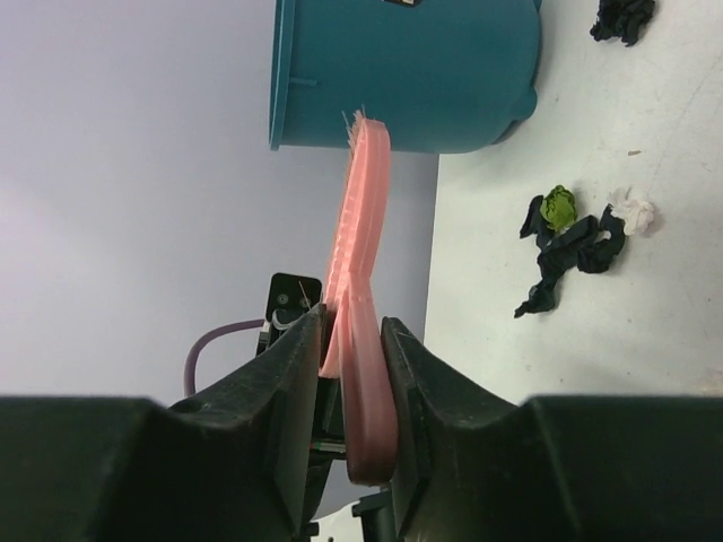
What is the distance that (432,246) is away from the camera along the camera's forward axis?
30.86 inches

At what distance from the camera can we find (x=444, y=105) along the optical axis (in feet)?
1.487

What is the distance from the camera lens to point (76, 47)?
621mm

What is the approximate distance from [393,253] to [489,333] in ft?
0.875

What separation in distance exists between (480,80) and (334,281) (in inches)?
13.19

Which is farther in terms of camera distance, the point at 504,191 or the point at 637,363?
the point at 504,191

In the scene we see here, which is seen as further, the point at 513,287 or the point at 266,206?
the point at 266,206

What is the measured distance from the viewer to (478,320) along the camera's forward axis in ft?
1.891

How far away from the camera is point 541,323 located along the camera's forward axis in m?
0.449

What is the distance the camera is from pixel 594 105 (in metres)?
0.392

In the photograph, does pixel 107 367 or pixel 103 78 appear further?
pixel 107 367

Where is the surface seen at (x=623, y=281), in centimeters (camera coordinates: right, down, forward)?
(21.1, 1.0, 35.2)

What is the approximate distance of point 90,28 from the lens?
623 millimetres

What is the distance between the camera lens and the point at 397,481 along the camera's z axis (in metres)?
0.095

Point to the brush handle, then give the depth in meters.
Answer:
[367,373], 0.112 meters

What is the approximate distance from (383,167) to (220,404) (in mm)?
114

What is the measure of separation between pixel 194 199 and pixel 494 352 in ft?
1.595

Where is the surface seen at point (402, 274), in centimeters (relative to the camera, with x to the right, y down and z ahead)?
(7.6, 1.0, 77.7)
